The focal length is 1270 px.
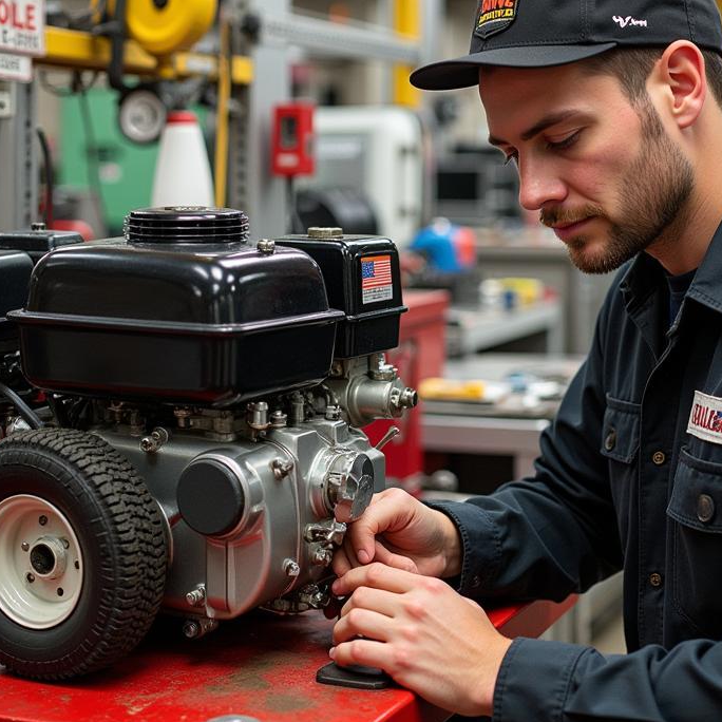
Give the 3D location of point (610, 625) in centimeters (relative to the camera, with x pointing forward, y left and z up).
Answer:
(341, -67, -71)

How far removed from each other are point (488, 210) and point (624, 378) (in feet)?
15.5

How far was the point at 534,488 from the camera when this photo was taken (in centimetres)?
150

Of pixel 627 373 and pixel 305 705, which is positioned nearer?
pixel 305 705

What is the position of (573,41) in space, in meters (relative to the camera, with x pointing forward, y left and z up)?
(1.16, -0.20, 0.30)

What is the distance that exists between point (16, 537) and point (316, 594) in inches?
11.1

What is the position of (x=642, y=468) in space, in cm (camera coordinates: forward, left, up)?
(133, -30, -11)

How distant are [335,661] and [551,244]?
4.37 meters

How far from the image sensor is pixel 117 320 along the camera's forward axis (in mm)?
1106

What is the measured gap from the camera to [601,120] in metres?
1.20

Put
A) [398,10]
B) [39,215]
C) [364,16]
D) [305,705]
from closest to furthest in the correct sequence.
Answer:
[305,705], [39,215], [398,10], [364,16]

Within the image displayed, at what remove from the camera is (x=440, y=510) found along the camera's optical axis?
1378 millimetres

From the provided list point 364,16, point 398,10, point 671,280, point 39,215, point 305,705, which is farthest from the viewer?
point 364,16

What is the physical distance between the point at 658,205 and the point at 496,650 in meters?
0.46

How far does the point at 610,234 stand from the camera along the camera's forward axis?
1250mm

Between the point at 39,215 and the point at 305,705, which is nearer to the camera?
the point at 305,705

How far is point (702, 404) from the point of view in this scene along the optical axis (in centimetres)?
122

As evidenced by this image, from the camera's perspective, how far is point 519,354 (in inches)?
188

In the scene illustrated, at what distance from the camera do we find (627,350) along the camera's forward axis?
4.77 feet

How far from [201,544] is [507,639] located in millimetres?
285

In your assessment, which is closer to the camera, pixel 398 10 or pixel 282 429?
pixel 282 429

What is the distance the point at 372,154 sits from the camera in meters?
4.03

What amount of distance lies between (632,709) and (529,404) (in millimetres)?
1836
